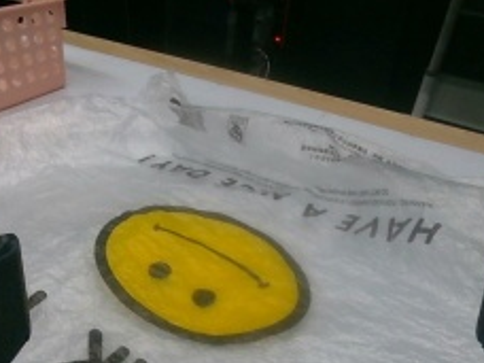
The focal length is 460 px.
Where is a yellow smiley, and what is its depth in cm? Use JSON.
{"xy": [200, 272], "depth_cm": 24.2}
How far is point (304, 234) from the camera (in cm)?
27.1
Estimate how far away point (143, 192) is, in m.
0.302
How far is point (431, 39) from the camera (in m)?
1.494
